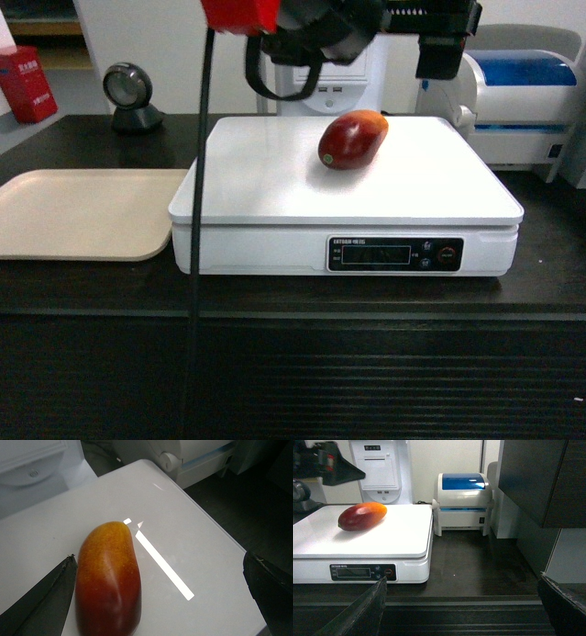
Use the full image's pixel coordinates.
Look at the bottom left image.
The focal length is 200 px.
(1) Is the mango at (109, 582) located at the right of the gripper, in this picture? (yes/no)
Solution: no
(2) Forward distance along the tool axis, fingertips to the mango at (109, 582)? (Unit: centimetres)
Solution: 4.2
